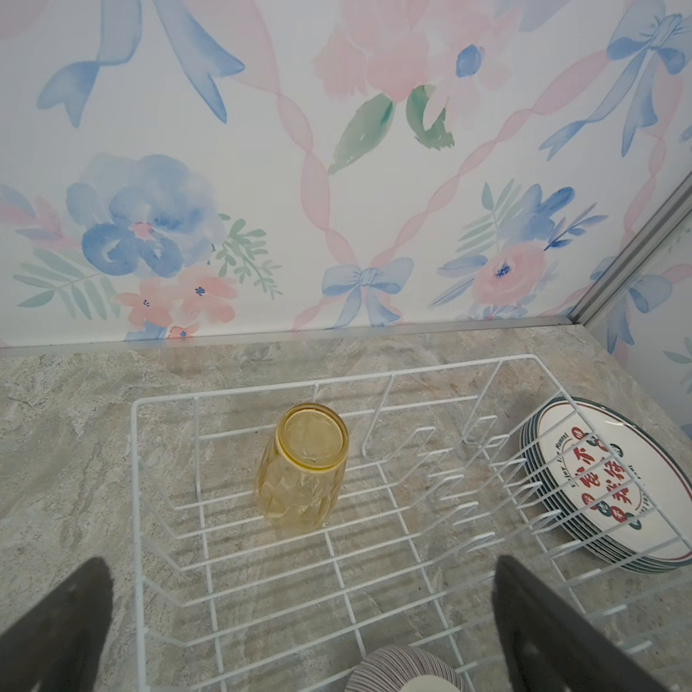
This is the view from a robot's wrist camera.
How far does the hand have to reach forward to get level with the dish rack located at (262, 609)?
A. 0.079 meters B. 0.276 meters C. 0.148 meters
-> C. 0.148 meters
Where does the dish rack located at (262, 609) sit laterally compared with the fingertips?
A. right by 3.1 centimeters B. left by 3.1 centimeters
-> B. left by 3.1 centimeters
